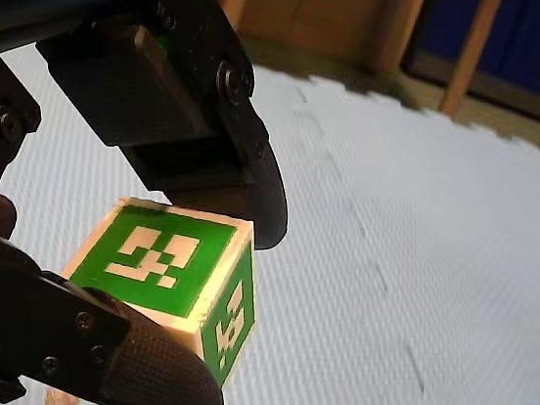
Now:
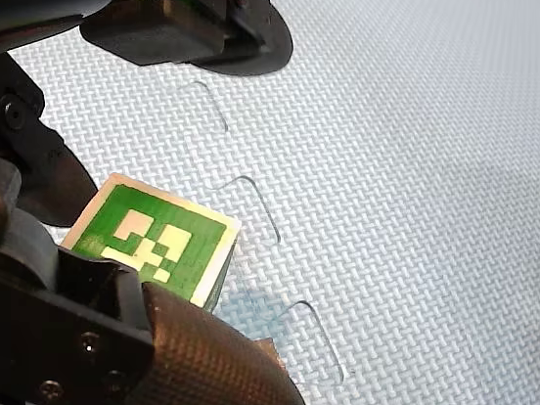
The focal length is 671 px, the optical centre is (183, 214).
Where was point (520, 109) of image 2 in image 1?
out of view
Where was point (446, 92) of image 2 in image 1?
out of view
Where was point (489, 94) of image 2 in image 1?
out of view
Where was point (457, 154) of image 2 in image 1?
out of view
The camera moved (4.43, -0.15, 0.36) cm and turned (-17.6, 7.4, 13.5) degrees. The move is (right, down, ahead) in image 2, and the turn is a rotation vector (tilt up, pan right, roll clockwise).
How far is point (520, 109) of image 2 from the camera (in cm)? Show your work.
In image 1: out of view, so can't triangulate
Estimated depth ≈ 32.5 cm
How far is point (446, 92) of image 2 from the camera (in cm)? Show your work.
In image 1: out of view, so can't triangulate
Estimated depth ≈ 32.1 cm
